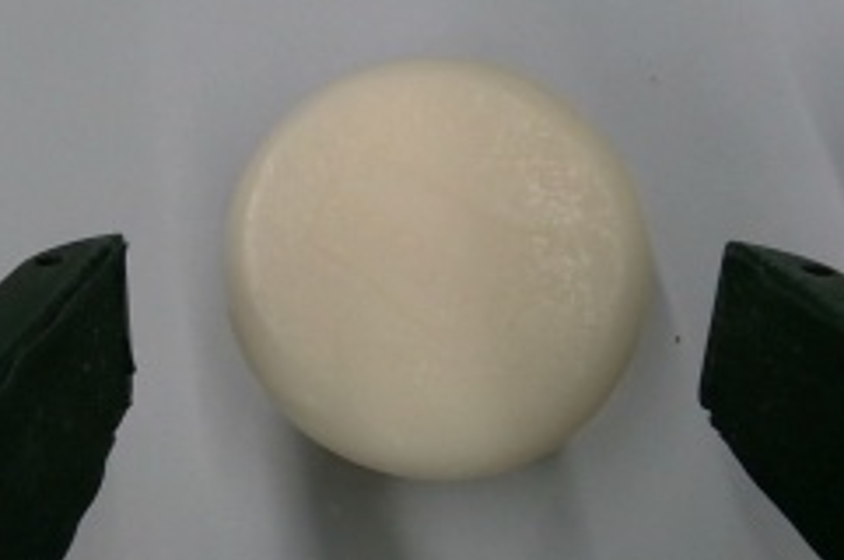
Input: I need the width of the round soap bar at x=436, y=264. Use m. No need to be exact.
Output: 0.06 m
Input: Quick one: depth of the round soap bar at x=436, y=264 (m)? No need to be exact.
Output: 0.11 m
